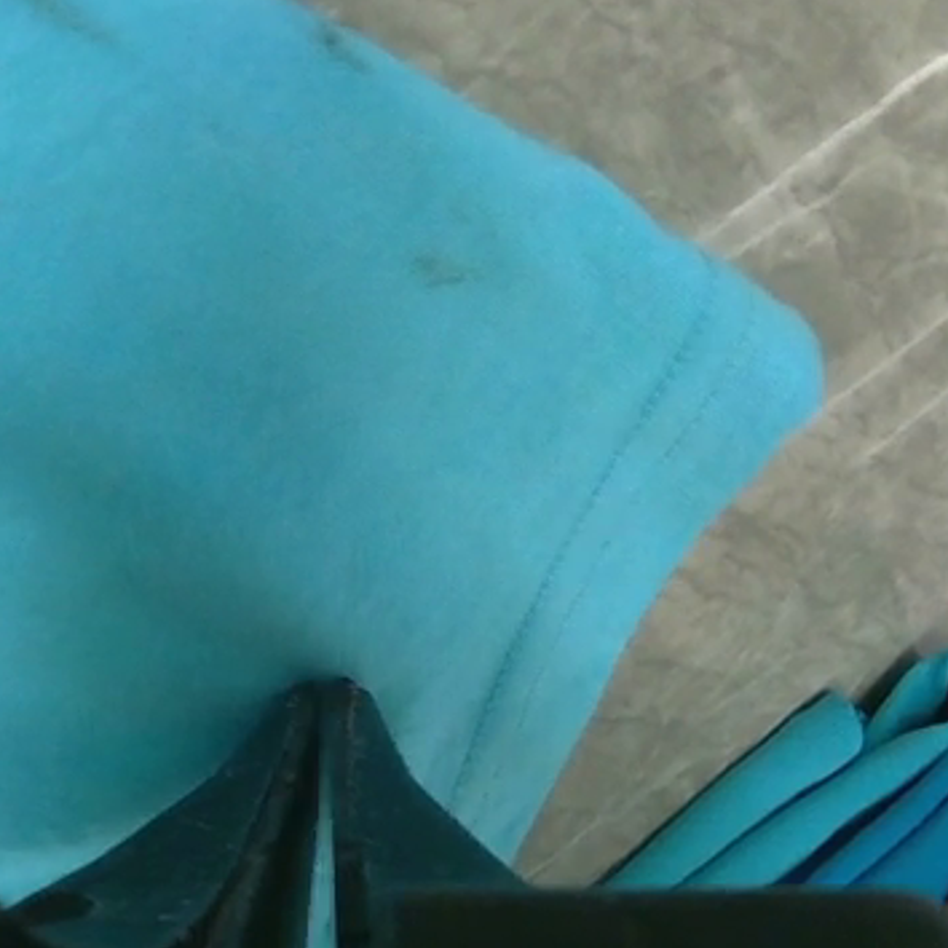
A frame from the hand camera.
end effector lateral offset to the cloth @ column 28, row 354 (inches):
1.2 to the left
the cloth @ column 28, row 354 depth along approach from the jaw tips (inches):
0.3
